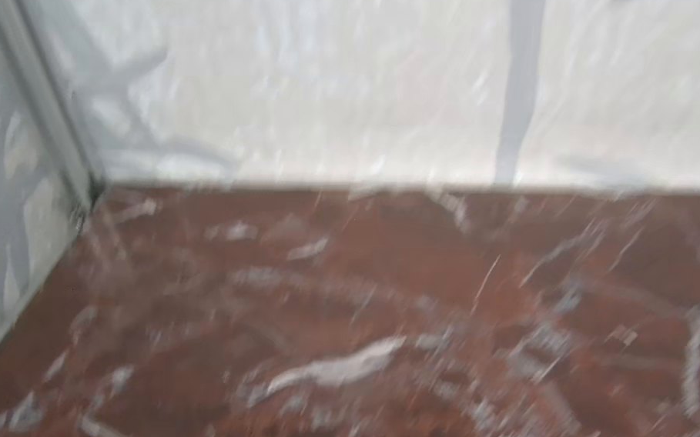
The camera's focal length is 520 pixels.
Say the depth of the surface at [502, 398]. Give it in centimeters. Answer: 27.7 cm.
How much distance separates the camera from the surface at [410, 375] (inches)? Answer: 11.6 in.
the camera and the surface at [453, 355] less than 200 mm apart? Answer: No.
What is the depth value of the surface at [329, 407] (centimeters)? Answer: 27.8 cm.
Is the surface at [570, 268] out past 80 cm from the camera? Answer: No.
